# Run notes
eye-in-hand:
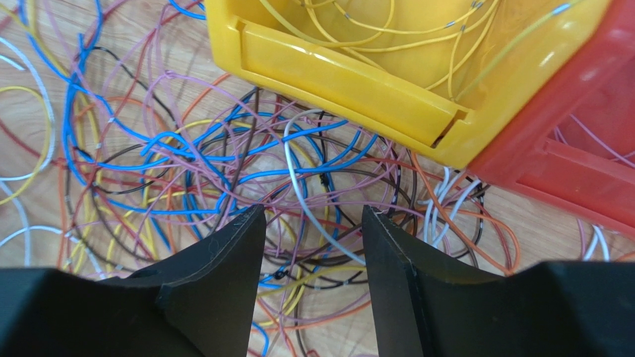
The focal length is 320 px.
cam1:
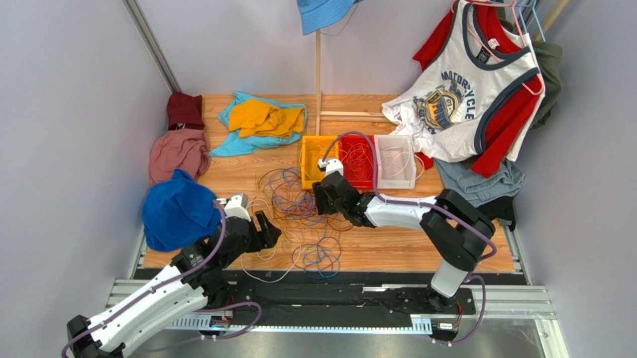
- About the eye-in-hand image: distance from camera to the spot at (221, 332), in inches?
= 3.1
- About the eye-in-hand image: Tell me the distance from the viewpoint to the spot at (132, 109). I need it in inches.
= 7.5
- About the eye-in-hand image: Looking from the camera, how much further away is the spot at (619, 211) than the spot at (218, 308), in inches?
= 1.6
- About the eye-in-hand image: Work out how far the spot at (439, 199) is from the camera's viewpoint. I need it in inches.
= 6.3
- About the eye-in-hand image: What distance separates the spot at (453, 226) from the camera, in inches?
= 6.4
